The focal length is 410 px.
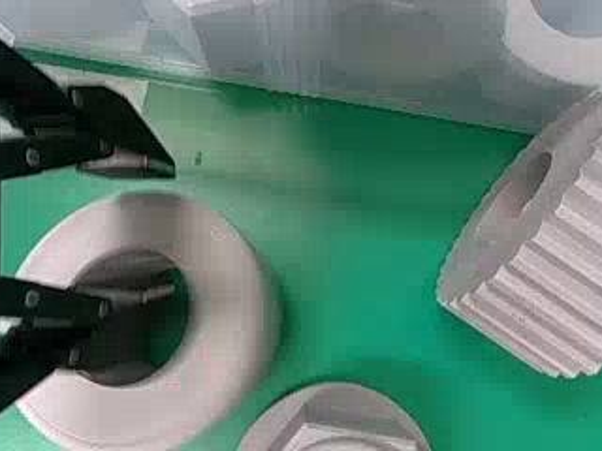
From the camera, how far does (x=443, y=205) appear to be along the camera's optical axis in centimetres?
22.2

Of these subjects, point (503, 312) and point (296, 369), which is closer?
point (503, 312)

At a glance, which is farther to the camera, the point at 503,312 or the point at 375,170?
the point at 375,170

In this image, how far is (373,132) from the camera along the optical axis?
0.233 meters

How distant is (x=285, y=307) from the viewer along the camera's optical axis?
214mm

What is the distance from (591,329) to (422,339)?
9.3 centimetres

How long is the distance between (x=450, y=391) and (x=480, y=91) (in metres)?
0.154

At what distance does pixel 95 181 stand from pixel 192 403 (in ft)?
0.482

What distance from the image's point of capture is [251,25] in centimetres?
18.1

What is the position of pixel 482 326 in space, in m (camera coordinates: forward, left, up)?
(0.155, -0.072, -0.040)

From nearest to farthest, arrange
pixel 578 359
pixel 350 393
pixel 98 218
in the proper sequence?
pixel 578 359
pixel 98 218
pixel 350 393

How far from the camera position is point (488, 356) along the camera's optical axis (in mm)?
205

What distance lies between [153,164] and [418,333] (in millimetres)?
150

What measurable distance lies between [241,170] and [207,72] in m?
0.057

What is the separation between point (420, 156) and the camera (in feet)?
0.750

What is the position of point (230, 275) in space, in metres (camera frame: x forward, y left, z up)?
(0.147, 0.025, -0.018)

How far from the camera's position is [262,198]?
0.226 metres

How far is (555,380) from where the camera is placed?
0.201 meters

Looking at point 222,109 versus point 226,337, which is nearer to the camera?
point 226,337

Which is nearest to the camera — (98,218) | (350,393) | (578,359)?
(578,359)

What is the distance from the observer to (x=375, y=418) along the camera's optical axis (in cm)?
19.6

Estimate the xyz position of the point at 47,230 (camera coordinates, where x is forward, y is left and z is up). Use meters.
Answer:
(0.229, 0.134, -0.003)

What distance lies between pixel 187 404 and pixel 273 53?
0.157 m
